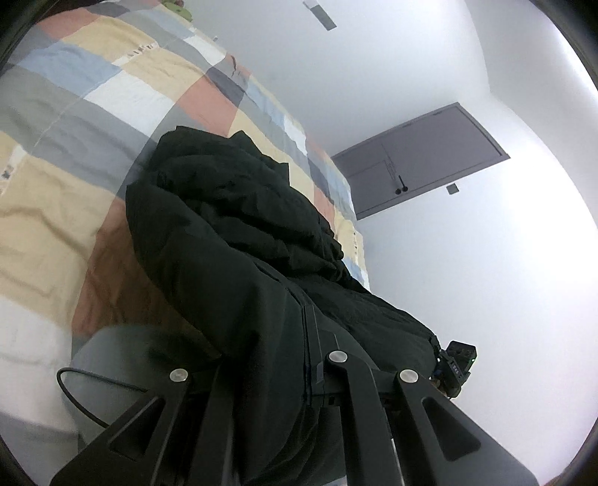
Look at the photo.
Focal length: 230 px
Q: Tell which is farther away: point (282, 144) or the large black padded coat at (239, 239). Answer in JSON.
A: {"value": "point (282, 144)"}
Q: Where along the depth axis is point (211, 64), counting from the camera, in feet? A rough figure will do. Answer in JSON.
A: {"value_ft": 2}
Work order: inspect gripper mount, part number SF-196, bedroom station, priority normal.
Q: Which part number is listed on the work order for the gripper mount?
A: The part number listed is SF-196.
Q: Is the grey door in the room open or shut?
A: The grey door is shut.
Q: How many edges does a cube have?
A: Twelve edges
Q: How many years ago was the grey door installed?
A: Can't tell from the photo
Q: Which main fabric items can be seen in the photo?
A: A black garment and a multicoloured patchwork cover
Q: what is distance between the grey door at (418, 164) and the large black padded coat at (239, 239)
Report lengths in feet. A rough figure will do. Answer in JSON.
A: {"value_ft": 7}
